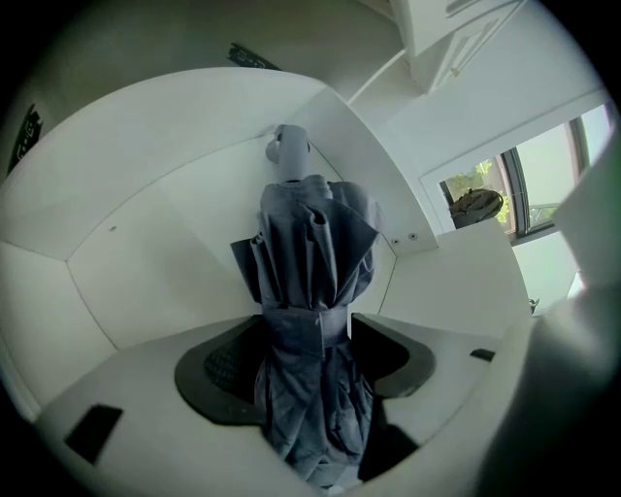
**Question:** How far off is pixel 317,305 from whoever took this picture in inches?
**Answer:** About 3.5 inches

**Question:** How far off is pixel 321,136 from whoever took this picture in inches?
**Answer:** About 7.0 inches

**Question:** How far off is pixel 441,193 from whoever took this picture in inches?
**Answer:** About 30.4 inches

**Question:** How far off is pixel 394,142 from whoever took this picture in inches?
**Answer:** About 29.2 inches

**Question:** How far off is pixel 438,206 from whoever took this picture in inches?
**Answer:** About 32.9 inches

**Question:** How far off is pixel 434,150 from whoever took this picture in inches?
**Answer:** About 25.0 inches

